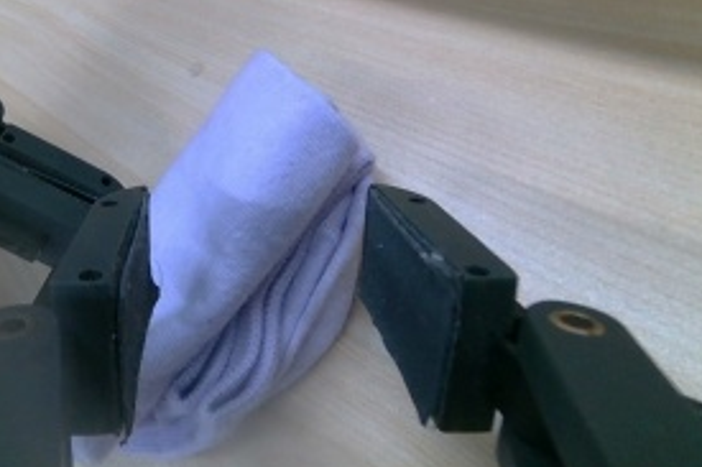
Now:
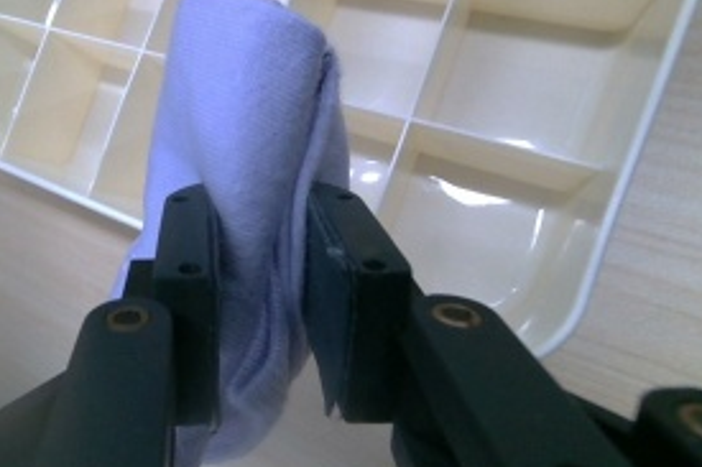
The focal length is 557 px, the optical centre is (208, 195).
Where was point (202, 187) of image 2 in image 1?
moved
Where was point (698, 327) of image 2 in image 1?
out of view
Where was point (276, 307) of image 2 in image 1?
moved
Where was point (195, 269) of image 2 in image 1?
on the gripper
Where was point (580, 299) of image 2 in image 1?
out of view
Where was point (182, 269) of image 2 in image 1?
on the gripper
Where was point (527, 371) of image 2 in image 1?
on the gripper
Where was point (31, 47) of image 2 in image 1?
out of view
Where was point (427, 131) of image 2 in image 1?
out of view
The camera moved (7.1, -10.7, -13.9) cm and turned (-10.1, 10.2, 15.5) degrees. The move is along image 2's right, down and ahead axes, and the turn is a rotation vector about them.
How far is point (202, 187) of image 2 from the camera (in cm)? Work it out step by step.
Same point in image 1: it moved, so can't triangulate
Depth by eye ~ 9.7 cm
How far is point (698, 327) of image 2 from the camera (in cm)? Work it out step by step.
Same point in image 1: out of view, so can't triangulate
Depth by eye ~ 18.5 cm
